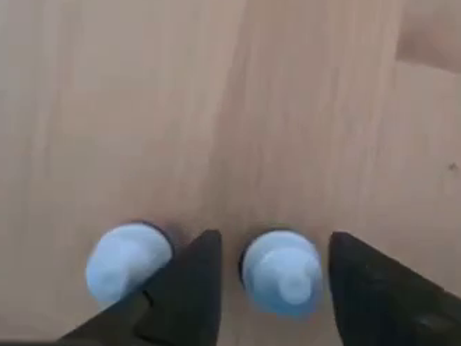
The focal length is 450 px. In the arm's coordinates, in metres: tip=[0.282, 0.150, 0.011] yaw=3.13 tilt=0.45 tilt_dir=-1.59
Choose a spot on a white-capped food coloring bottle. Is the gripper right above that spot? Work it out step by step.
White-capped food coloring bottle: at (280, 272)
Where the gripper would land: (274, 262)
Offset right in the image ≈ 0.000 m
Offset up in the image ≈ -0.002 m
Image right, in the arm's axes = (cos(yaw), sin(yaw)) = (cos(3.13), sin(3.13)) = (-1.000, 0.012)
Image up, in the arm's axes = (-sin(yaw), cos(yaw)) = (-0.012, -1.000)
Move = offset right · image right + offset up · image up = 0.000 · (-1.000, 0.012) + (-0.002) · (-0.012, -1.000) = (0.000, 0.002) m
Goal = tip + move = (0.282, 0.150) + (0.000, 0.002) = (0.282, 0.152) m
Length of the move = √(0.000² + 0.002²) = 0.002 m
Lined up (within 0.02 m)? 0.002 < 0.02, so yes
